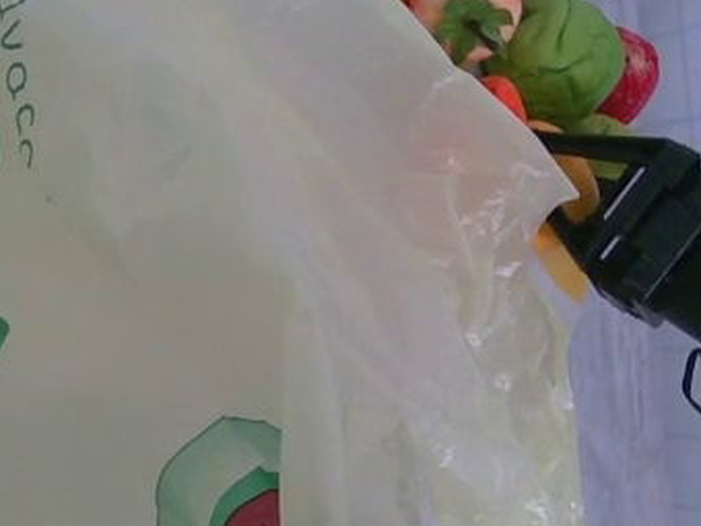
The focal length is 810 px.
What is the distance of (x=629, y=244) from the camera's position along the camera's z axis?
1.177 feet

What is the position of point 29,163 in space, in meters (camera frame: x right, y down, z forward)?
(-0.081, -0.025, 0.198)

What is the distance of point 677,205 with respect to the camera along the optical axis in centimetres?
35.6

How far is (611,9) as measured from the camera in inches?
27.22

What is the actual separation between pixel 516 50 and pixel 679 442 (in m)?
0.462

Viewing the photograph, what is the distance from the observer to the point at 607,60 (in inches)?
17.45

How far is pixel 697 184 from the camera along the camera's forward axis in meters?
0.357

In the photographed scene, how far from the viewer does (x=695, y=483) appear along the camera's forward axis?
0.736m

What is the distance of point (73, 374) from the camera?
206 millimetres

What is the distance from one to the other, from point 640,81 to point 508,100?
6.76 inches

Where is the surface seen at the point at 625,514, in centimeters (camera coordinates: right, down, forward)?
(20.0, 18.4, 60.3)

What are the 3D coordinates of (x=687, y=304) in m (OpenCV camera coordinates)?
(0.147, 0.018, 0.368)

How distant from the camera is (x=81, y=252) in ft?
0.665

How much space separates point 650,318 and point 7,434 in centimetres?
30.7

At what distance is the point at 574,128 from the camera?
0.467 metres
